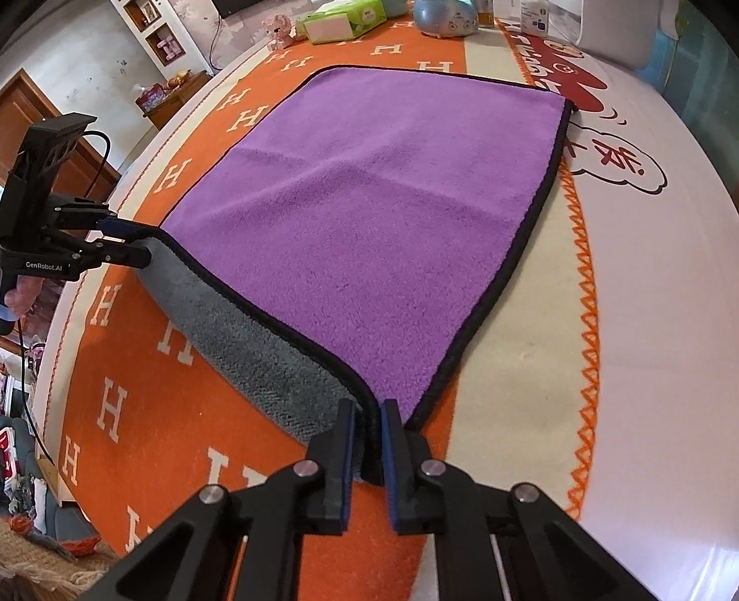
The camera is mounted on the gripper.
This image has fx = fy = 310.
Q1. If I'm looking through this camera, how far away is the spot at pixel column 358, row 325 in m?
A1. about 0.157 m

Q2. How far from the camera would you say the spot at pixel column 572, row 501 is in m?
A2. about 0.098 m

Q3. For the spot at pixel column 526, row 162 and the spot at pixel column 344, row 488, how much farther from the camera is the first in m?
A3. about 0.114 m

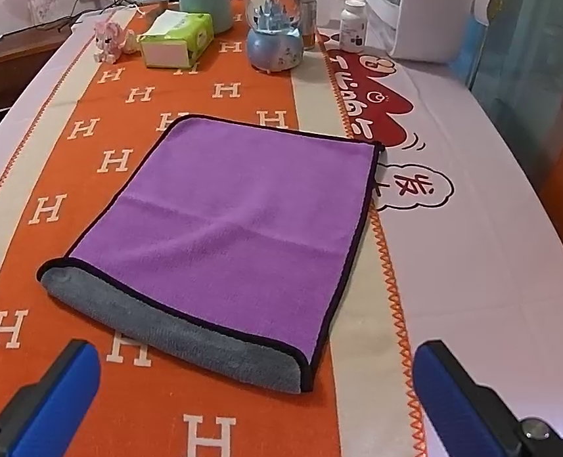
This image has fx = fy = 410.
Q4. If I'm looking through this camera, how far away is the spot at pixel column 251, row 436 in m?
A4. about 0.301 m

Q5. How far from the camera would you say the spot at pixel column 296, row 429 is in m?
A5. about 0.306 m

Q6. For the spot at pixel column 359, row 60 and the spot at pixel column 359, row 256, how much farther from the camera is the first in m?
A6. about 0.295 m

